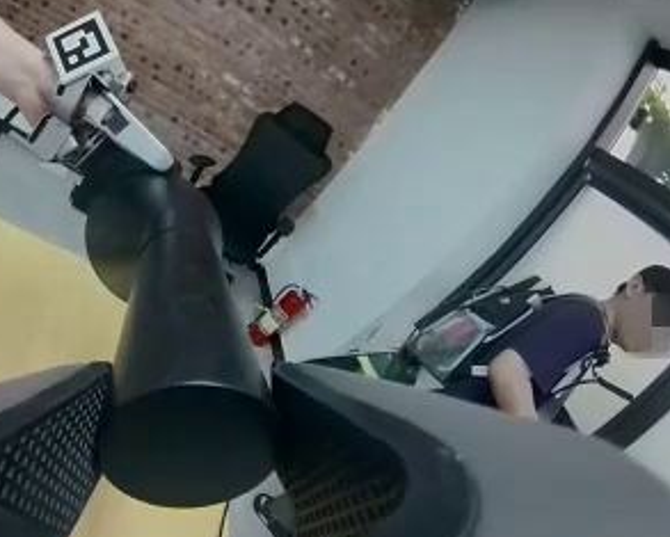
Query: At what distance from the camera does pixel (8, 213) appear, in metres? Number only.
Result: 1.15
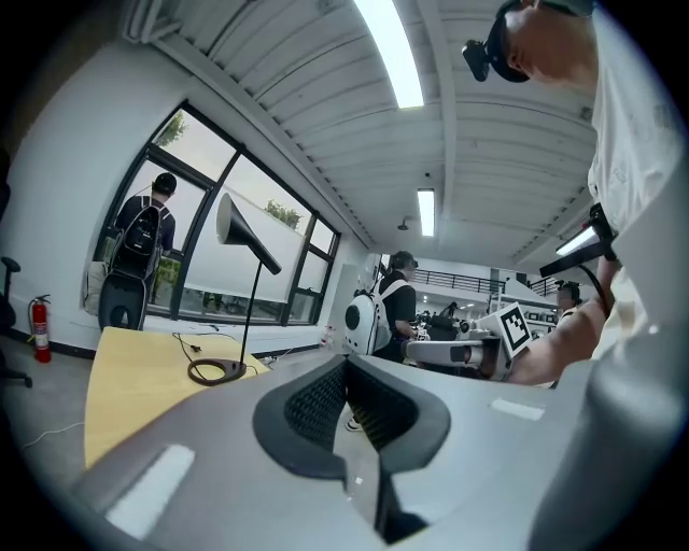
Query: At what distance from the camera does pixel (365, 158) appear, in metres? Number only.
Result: 1.86
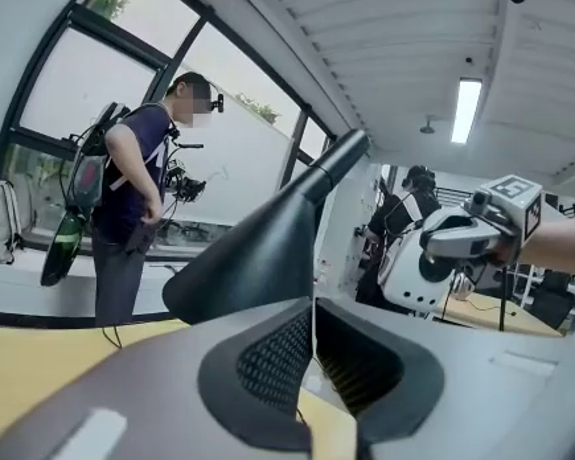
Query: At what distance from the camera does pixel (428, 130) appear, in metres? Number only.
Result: 2.52
